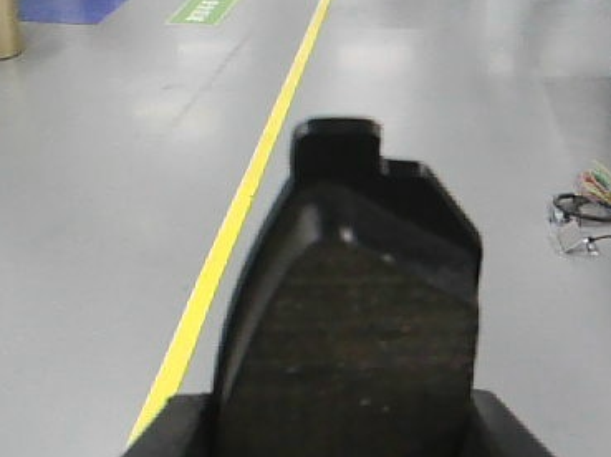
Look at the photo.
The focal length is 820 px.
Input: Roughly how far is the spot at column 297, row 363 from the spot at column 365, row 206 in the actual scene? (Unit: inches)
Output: 0.9 in
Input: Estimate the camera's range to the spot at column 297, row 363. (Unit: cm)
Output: 10.5 cm
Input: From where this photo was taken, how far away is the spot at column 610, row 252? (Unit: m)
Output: 2.164 m
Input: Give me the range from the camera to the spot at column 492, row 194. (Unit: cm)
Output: 246.4 cm
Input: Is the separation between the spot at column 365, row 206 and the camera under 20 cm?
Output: yes
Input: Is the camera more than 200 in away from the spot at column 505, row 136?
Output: no
